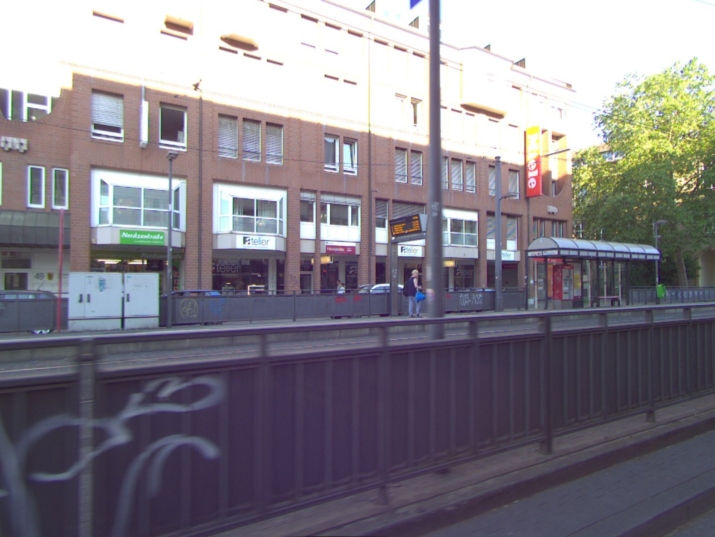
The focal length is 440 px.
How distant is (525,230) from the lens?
34.3 metres

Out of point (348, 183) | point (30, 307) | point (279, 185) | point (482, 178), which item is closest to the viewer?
point (30, 307)

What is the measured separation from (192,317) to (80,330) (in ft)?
9.08

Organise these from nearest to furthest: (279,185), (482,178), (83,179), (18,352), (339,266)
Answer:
(18,352) → (83,179) → (279,185) → (339,266) → (482,178)

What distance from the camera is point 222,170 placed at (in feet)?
71.1

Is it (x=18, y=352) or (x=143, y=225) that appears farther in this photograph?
(x=143, y=225)

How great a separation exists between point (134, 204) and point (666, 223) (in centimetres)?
4445

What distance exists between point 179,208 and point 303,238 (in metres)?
6.68

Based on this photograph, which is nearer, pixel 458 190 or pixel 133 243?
pixel 133 243

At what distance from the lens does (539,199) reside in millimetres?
35231

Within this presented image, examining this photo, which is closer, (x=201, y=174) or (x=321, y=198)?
(x=201, y=174)

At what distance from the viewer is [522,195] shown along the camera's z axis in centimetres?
3418

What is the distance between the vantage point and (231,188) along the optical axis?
21729 mm

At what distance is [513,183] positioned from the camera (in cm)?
3405

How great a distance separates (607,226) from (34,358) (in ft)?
136

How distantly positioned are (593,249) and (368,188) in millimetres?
12300

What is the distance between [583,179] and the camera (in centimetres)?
4603

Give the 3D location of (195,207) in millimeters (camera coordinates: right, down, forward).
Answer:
(-7814, -2798, 20890)

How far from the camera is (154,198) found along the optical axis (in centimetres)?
1947

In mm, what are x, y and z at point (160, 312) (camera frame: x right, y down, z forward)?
(-5340, 1145, 11690)

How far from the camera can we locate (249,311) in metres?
13.0

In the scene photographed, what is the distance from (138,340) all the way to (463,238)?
2486 cm

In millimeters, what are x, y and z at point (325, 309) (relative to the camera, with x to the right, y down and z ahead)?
(-1068, 1290, 14452)
